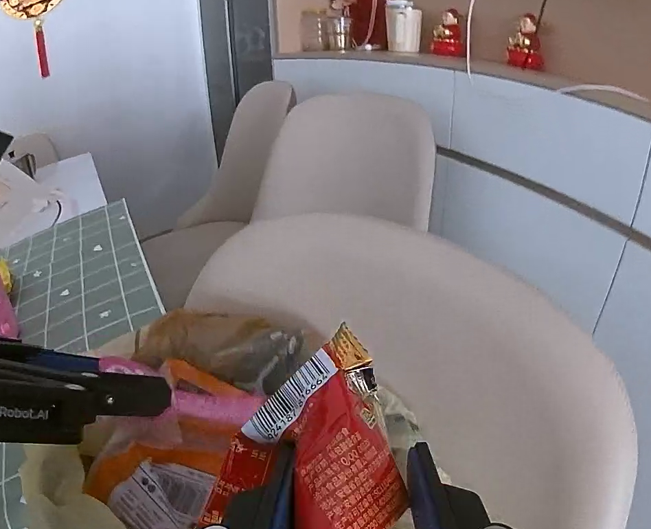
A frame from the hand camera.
### the pink wrapper at (213, 405) or the puffy red snack packet at (338, 426) nearer to camera
Going with the puffy red snack packet.

### How far apart are the puffy red snack packet at (338, 426) and the pink wrapper at (213, 405) in real space, point to point, in millimetres?
About 136 mm, straight-line.

### In terms of depth, which comes first from the camera: the surface at (359, 429) or the surface at (279, 113)?
The closer one is the surface at (359, 429).

### the depth at the surface at (565, 35), in millimetres?
Depth: 761 mm.

### How far into the scene is the surface at (368, 506), counting from the camera, in millimetres?
The surface at (368, 506) sits about 89 mm away.

